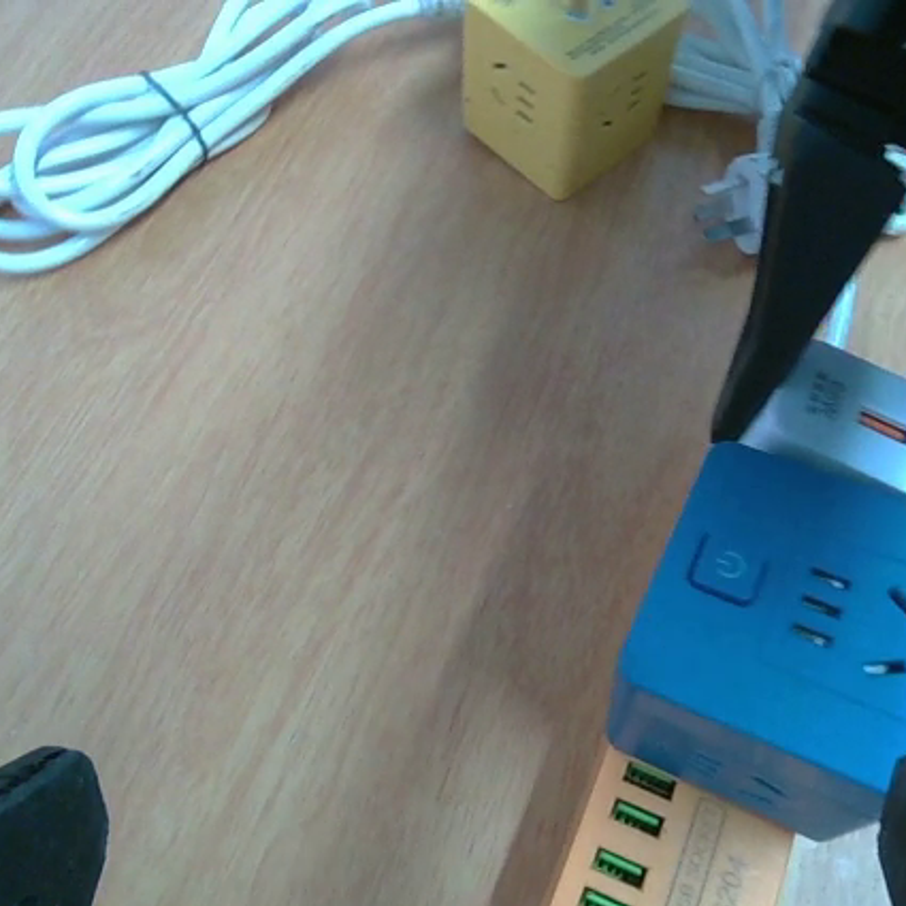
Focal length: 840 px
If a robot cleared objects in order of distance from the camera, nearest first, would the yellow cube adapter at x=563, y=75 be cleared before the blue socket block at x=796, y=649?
No.

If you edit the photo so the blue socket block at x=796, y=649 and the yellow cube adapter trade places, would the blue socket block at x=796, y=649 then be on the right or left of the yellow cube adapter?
Left.

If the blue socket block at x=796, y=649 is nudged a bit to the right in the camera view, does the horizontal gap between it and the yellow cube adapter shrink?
No.

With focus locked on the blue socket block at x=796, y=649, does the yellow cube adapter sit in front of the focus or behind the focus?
Behind the focus.

